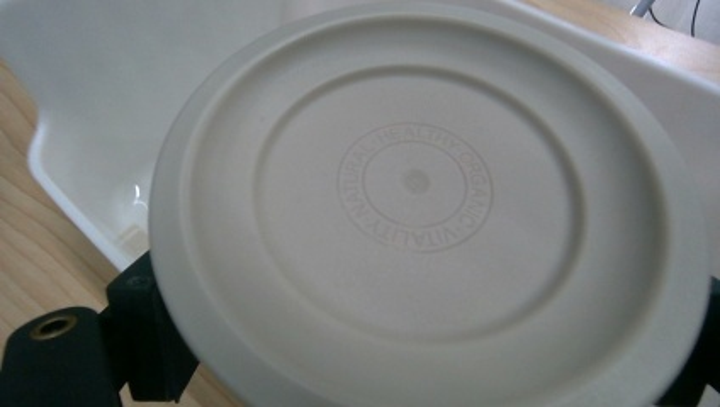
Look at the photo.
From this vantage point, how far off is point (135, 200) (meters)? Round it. Approximately 0.17 meters
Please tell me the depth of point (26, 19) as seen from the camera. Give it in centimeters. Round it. Approximately 12 centimeters
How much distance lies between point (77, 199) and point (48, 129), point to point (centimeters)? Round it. Approximately 3 centimeters
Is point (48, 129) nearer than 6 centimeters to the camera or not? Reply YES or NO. NO
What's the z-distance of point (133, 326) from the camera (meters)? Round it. Approximately 0.06 meters
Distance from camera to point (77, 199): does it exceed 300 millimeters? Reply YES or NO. NO
